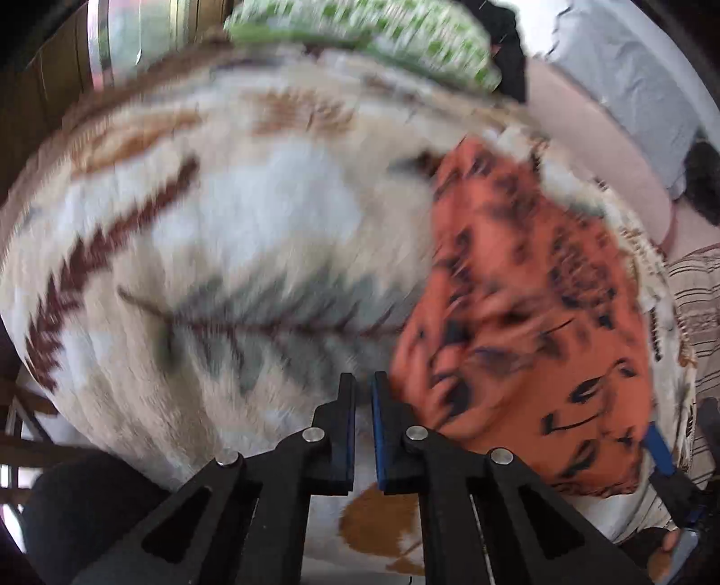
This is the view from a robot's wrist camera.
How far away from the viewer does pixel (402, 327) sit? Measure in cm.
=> Roughly 14.2 cm.
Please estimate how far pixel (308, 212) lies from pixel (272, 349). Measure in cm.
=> Roughly 8.1 cm.
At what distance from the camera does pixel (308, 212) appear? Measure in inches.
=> Roughly 5.9 in.
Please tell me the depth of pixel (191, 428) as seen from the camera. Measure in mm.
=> Roughly 101 mm.
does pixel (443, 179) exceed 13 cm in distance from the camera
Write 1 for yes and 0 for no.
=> 1
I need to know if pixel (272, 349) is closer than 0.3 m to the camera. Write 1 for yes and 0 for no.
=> 1
